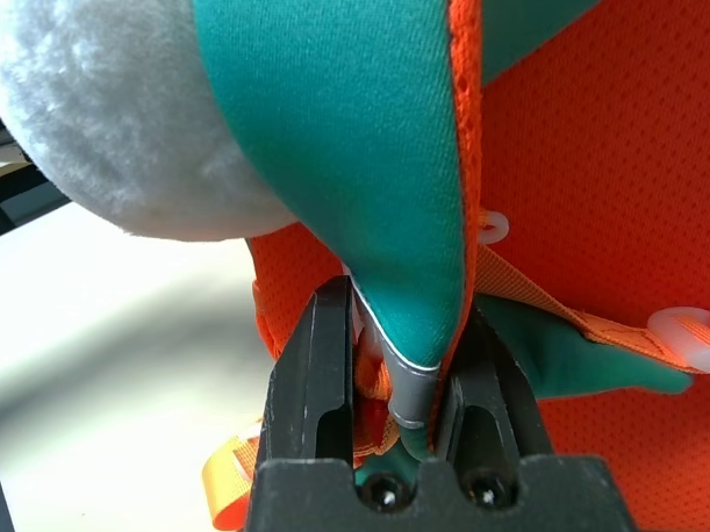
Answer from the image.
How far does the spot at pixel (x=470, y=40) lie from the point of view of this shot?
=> Relative to the camera, the spot at pixel (x=470, y=40) sits at a depth of 6.0 cm.
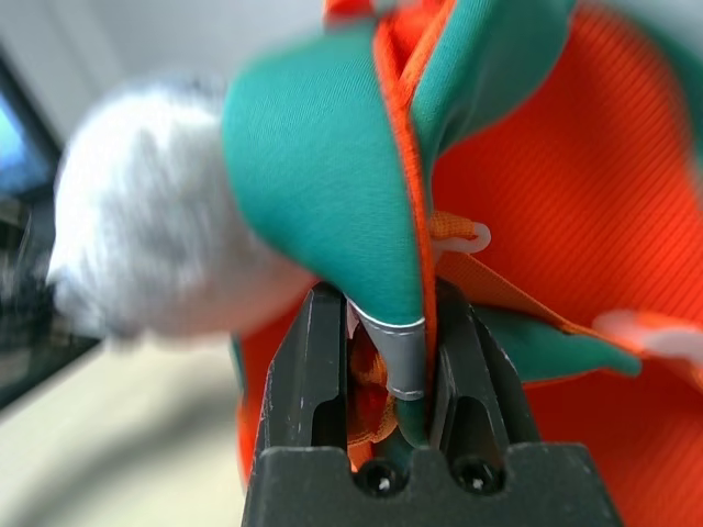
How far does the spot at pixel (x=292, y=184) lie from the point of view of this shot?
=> Relative to the camera, the spot at pixel (x=292, y=184) sits at a depth of 10.1 cm.
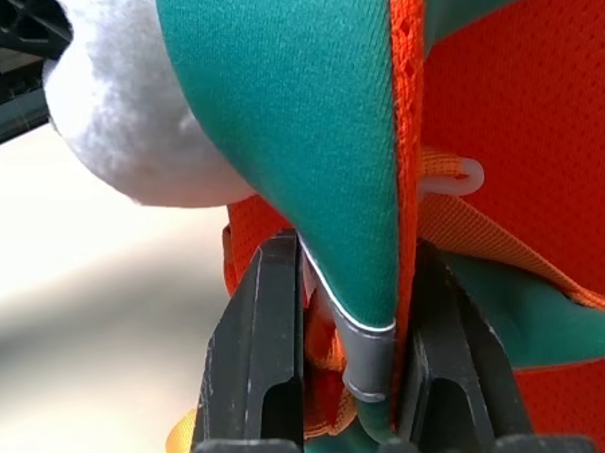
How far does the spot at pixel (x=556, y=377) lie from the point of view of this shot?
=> Relative to the camera, the spot at pixel (x=556, y=377) sits at a depth of 15.9 cm.
